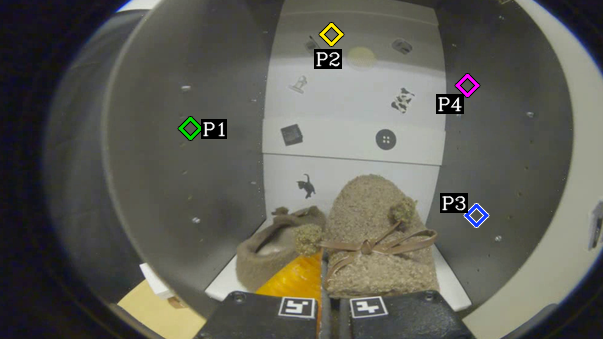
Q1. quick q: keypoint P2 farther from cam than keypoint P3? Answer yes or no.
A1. Yes.

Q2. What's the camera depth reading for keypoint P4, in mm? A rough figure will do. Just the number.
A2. 198

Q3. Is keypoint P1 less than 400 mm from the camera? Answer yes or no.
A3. Yes.

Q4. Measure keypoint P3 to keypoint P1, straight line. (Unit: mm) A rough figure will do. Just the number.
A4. 386

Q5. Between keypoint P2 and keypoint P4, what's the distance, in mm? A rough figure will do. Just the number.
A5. 278

